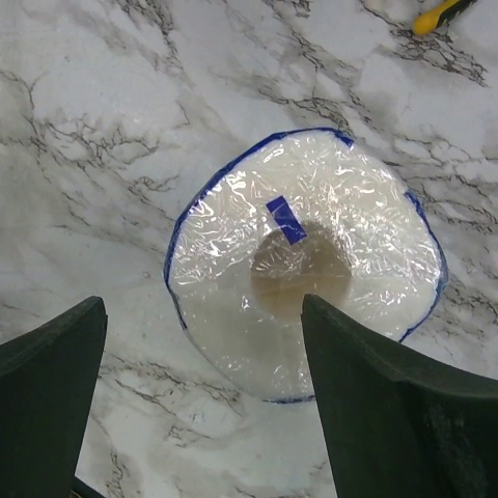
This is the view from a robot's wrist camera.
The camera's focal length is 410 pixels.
**Question:** Which is it in the photo: is the marble to the left or to the right of the white roll?
**Answer:** left

**Question:** To reach the marble in this image, which way should the white roll go vertically?
**Answer:** up

**Question:** Is the white roll positioned nearer to the camera than the marble, or farther away from it? Answer with closer or farther.
**Answer:** closer

